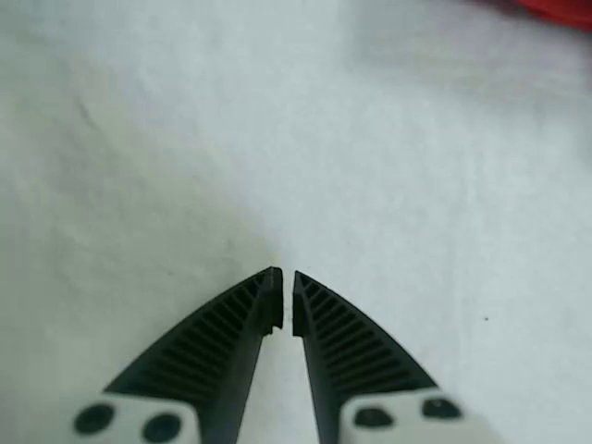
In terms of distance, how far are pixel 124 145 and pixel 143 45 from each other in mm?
33

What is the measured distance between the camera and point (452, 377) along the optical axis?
14.6 centimetres

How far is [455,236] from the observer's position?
0.471ft

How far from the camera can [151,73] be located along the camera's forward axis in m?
0.136

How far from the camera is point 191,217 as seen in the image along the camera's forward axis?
0.454ft

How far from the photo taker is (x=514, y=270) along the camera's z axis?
0.145m

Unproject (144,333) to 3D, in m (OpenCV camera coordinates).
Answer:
(-0.053, 0.037, 0.139)

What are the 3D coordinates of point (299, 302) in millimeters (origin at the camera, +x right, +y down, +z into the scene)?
(-2, 23, 120)

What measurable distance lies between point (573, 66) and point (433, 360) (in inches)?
4.42

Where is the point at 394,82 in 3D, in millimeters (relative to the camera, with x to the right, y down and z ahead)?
(30, -47, 140)

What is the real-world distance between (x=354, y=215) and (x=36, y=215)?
0.104 meters

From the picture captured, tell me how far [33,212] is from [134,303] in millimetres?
44

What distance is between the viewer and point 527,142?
14.4cm

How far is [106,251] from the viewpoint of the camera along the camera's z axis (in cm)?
13.8

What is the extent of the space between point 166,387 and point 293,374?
0.066 metres

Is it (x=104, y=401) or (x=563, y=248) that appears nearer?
(x=104, y=401)

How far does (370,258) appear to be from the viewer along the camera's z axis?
142mm

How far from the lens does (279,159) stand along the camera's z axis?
13.9 centimetres

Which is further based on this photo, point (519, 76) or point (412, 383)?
point (519, 76)

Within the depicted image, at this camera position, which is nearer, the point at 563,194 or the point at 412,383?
the point at 412,383

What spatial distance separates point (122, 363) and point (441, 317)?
10.9 cm
